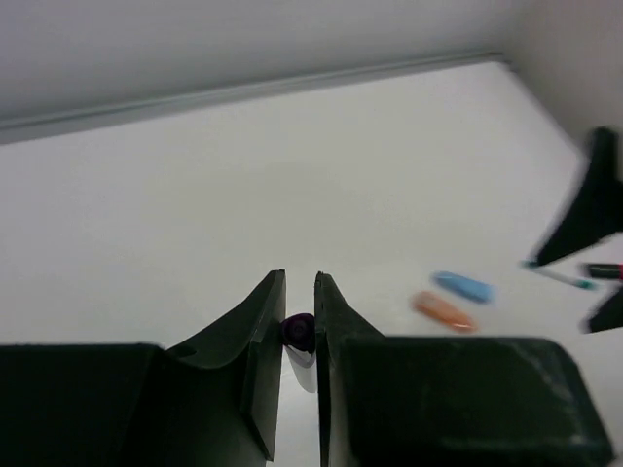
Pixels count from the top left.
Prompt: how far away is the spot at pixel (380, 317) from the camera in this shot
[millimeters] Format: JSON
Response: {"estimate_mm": 494}

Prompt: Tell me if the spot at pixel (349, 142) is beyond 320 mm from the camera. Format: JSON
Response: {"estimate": true}

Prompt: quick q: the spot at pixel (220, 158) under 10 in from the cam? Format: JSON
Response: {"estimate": false}

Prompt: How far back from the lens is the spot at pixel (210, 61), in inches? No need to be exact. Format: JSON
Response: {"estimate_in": 23}

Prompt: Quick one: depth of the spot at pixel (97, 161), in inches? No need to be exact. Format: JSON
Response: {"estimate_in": 20}

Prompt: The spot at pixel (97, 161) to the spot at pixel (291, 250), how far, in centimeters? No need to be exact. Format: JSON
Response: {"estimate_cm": 28}

